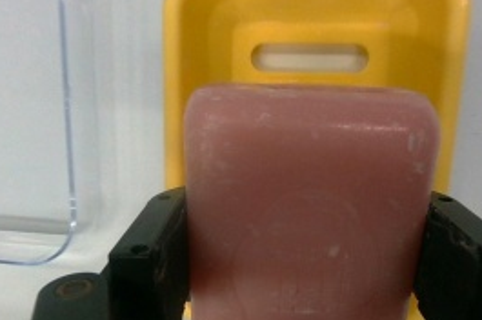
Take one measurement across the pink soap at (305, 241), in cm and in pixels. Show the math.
Physical size ~ 4.5 cm
Edges: (190, 241), (421, 241)
Size in the image = 421 - 190 = 231 px
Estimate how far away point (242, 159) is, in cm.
7.0
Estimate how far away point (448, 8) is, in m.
0.114
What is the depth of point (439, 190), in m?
0.124
